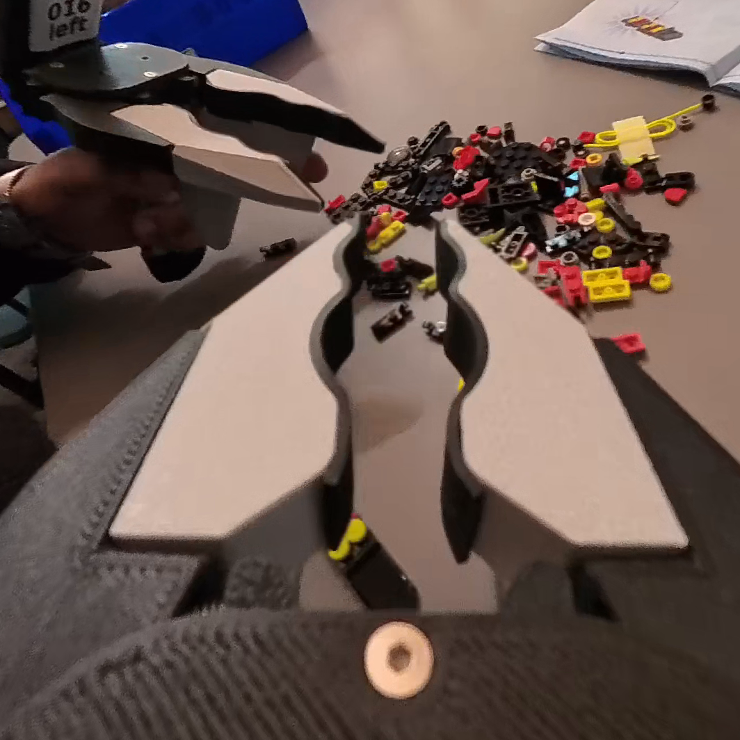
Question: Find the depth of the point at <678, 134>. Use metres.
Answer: 0.260 metres

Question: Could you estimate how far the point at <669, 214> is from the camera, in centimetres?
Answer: 23.9 centimetres

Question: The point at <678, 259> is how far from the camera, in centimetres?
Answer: 22.7 centimetres

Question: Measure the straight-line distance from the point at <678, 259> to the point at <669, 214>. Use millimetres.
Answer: 28 millimetres

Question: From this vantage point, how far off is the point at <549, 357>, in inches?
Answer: 3.5 inches

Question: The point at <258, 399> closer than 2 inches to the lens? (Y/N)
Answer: N

